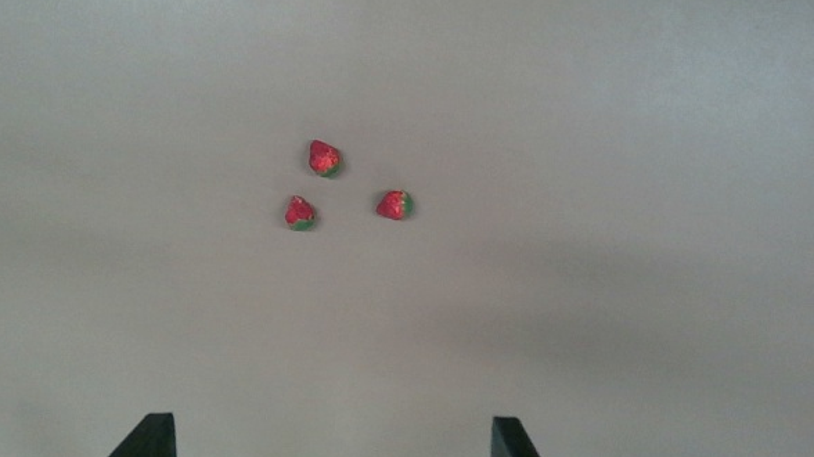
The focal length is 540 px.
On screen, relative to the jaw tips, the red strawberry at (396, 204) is higher.
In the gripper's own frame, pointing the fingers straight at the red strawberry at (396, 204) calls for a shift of 1.5 in right and 1.7 in up.
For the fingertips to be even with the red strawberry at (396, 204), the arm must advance 16.7 in.
